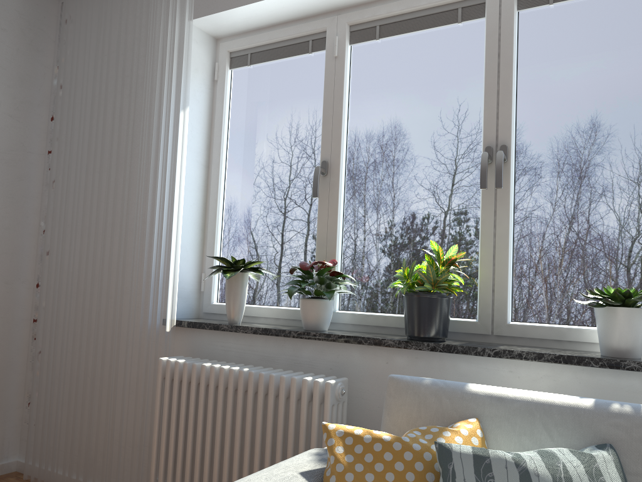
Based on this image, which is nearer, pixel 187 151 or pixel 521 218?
pixel 521 218

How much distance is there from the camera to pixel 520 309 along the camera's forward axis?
215 centimetres

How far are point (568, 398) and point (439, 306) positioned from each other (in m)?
0.62

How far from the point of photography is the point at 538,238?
7.02 ft

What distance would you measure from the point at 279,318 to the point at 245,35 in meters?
1.50

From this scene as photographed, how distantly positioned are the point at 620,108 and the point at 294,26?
155 cm

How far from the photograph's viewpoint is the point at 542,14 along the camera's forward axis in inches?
87.0

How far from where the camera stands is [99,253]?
2.91m

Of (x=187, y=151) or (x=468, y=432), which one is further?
(x=187, y=151)

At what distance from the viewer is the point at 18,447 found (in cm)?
321

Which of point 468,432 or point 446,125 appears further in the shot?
point 446,125

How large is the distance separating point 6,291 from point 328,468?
247 centimetres

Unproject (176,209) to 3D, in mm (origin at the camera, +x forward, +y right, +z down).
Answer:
(2639, -686, -194)

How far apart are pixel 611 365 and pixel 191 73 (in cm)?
232

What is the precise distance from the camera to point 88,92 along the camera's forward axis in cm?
305

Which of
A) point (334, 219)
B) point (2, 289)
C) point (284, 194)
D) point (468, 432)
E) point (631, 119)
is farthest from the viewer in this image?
point (2, 289)

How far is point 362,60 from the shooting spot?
102 inches

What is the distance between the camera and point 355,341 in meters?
2.17

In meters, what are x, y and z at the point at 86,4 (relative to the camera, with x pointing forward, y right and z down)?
(3.15, -1.33, -1.39)

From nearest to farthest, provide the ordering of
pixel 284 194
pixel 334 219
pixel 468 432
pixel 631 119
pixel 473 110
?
pixel 468 432, pixel 631 119, pixel 473 110, pixel 334 219, pixel 284 194

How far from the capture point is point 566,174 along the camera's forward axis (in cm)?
211

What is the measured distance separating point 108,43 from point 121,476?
2.23 meters

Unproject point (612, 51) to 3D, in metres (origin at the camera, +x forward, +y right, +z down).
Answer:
(2.07, 1.08, -0.74)
